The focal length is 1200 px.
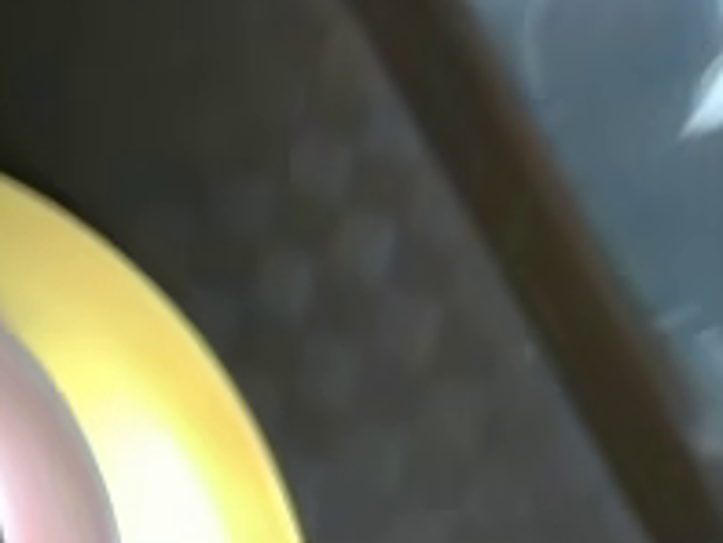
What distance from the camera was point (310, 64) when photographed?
0.241 metres

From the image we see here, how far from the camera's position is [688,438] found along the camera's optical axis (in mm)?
238

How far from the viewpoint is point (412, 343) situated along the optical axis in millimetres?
236

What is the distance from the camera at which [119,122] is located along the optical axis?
227 mm

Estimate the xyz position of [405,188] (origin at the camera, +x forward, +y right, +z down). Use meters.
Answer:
(0.242, 0.007, -0.016)

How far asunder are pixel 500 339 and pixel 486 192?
28mm

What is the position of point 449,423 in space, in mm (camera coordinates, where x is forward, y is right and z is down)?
(235, 15, 28)

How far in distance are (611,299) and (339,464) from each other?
0.059 m

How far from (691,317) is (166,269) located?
101 millimetres

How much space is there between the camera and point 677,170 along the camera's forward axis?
0.838 ft

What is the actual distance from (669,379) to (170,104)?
0.347ft

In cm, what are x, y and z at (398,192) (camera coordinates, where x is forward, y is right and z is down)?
(24.1, 0.6, -1.6)

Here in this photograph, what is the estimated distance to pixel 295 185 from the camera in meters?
0.235

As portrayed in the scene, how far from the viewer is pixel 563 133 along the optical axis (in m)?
0.249

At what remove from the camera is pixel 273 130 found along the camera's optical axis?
0.236 m

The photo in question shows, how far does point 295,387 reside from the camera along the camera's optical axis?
0.227 metres

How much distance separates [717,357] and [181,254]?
0.103 m
